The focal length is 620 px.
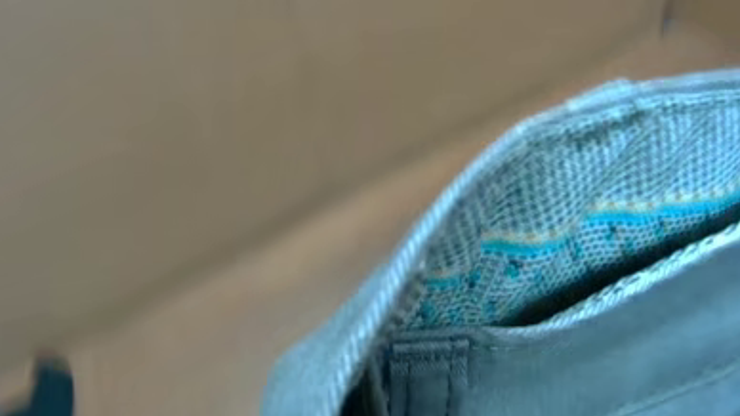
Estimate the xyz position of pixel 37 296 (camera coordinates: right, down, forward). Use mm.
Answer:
(-378, 101, 690)

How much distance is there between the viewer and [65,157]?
61.3 centimetres

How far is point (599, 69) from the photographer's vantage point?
1004mm

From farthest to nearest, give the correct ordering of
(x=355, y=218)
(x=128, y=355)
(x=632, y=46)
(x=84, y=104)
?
(x=632, y=46), (x=355, y=218), (x=128, y=355), (x=84, y=104)

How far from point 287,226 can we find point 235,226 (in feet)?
0.236

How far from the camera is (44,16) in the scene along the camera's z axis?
52.9 cm

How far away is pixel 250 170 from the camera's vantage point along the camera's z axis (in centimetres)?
76.4

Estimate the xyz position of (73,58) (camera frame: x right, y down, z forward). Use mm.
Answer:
(-269, -135, 564)

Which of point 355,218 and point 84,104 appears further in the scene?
point 355,218

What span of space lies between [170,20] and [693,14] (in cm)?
86.4

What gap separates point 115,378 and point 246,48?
1.325ft

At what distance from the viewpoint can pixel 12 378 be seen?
71.2 cm

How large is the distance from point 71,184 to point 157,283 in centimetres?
19.5

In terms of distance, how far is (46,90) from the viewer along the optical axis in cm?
56.6

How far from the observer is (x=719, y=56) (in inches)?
39.14

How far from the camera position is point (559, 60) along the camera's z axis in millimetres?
992

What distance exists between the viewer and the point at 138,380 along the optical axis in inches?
27.51

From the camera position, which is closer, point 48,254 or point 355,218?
point 48,254

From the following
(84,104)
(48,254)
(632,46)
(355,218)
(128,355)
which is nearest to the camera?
(84,104)

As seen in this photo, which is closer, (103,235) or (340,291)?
(103,235)

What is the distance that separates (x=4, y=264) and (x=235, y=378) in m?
0.273

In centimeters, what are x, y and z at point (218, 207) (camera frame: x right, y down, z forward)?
(-18.8, -0.1, 76.9)

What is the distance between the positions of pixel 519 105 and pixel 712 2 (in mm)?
361
